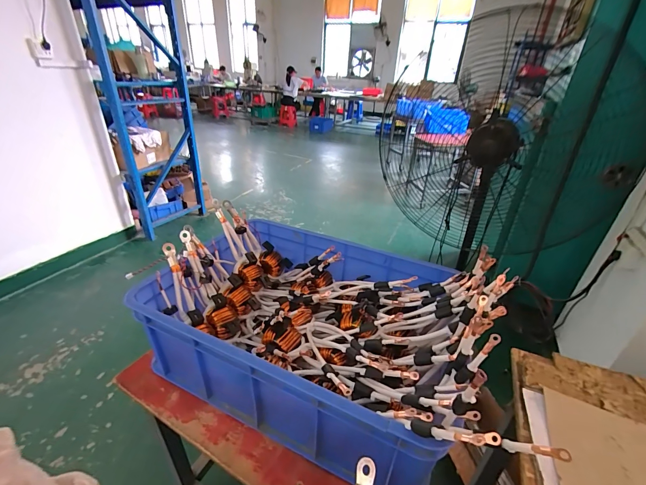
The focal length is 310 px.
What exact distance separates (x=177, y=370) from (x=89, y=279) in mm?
2268

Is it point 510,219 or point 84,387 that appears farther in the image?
point 510,219

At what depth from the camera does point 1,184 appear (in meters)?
2.006

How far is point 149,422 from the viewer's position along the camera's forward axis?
1391mm

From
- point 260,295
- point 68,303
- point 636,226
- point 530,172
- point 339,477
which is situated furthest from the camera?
point 68,303

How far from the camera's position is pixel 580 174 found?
154.2cm

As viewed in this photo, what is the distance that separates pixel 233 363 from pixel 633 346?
4.187 ft

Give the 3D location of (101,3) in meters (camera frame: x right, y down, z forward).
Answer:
(-1.430, -1.540, 1.972)

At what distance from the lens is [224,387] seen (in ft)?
1.904

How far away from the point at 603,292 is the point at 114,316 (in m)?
2.648

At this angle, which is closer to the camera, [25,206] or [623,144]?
[623,144]

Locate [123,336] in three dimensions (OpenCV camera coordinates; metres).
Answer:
(-1.193, 0.564, 1.829)

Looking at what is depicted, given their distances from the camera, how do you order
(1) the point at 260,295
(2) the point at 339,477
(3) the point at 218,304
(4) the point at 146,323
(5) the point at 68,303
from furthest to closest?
1. (5) the point at 68,303
2. (1) the point at 260,295
3. (3) the point at 218,304
4. (4) the point at 146,323
5. (2) the point at 339,477

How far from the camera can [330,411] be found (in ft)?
1.444

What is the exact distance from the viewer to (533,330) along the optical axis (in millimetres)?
1754

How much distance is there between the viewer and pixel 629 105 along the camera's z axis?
1.351 m

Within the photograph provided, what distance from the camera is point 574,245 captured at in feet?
5.272

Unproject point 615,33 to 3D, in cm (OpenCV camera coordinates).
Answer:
(121.8, -86.9, 127.1)

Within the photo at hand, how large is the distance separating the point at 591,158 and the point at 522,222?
415 mm

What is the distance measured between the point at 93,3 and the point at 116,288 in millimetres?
1903

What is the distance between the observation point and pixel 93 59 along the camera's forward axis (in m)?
2.047

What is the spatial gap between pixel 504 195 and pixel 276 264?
4.902 feet

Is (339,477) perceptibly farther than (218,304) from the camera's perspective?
No
